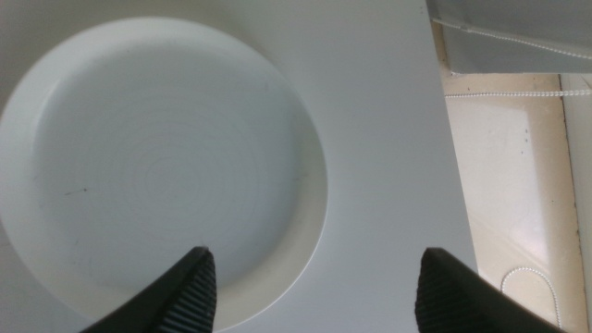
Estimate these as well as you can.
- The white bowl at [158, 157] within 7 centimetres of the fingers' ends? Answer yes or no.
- no
